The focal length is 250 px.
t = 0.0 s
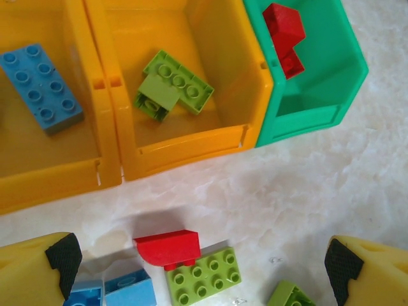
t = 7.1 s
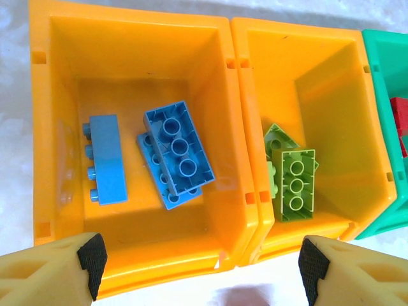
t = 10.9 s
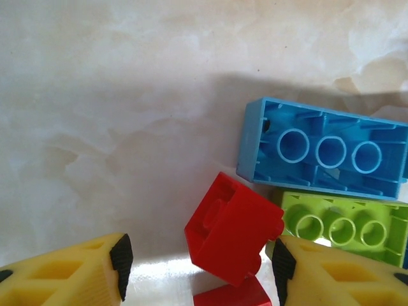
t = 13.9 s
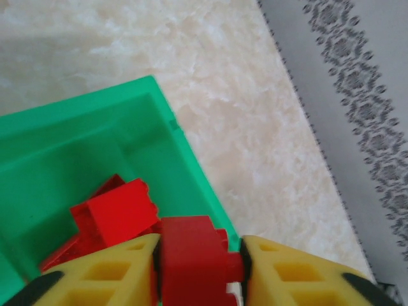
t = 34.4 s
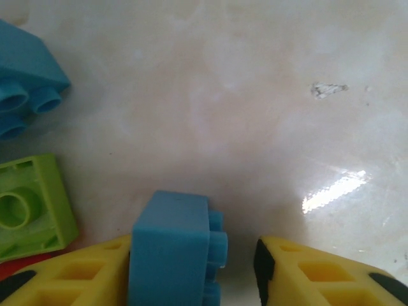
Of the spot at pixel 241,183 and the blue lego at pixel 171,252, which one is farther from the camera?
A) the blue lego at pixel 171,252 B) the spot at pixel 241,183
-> B) the spot at pixel 241,183
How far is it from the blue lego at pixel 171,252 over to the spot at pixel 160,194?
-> 1.1 in.
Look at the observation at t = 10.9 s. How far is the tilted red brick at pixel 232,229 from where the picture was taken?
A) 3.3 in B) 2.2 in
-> A) 3.3 in
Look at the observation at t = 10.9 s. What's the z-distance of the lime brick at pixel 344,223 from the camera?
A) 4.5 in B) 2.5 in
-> A) 4.5 in
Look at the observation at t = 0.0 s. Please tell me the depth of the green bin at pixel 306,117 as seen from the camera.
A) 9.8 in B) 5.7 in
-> A) 9.8 in
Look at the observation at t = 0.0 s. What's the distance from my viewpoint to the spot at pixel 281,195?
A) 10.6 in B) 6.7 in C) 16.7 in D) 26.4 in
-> A) 10.6 in
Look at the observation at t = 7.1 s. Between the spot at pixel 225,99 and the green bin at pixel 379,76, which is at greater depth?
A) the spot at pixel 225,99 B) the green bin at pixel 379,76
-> B) the green bin at pixel 379,76
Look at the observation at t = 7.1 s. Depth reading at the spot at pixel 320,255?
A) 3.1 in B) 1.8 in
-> A) 3.1 in
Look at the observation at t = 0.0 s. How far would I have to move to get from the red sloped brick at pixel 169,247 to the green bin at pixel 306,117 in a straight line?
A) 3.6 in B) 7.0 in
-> B) 7.0 in
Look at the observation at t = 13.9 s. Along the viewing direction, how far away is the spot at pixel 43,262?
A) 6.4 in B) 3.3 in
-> A) 6.4 in
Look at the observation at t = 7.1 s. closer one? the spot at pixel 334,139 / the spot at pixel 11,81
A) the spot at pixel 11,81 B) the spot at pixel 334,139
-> A) the spot at pixel 11,81
